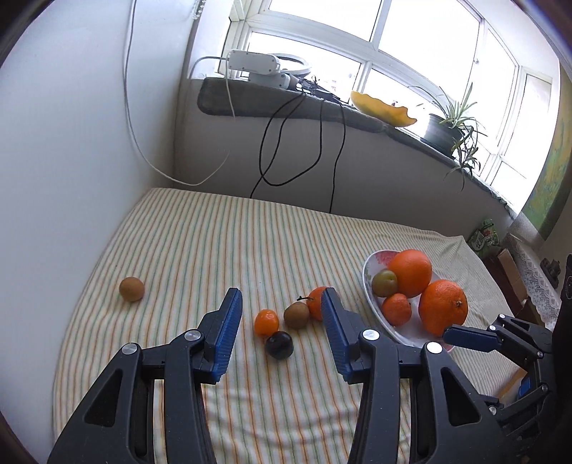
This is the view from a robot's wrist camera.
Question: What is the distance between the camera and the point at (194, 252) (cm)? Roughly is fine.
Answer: Around 26 cm.

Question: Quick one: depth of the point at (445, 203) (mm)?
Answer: Around 608 mm.

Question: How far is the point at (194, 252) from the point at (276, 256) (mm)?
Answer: Around 106 mm.

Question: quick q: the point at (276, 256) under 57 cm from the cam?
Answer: Yes.

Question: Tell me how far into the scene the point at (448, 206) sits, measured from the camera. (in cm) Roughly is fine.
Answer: Around 62 cm.

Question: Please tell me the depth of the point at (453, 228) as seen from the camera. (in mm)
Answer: Around 693 mm.

